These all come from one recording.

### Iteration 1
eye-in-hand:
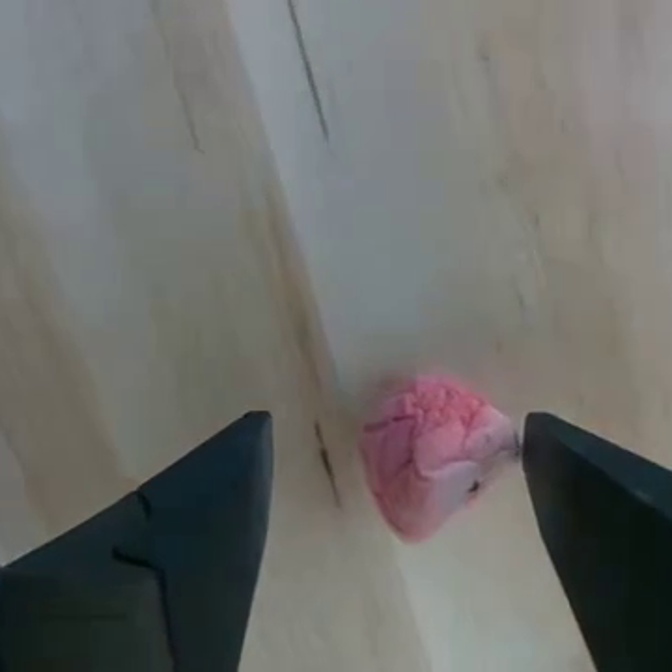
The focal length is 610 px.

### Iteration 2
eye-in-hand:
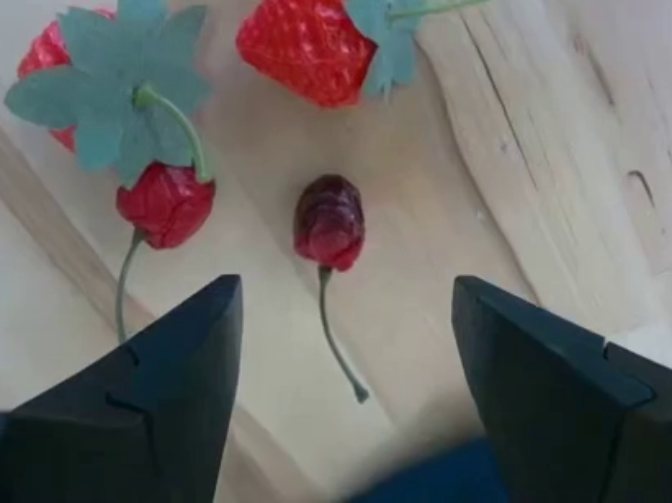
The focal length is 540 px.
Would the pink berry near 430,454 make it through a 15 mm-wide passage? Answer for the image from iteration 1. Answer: Nope
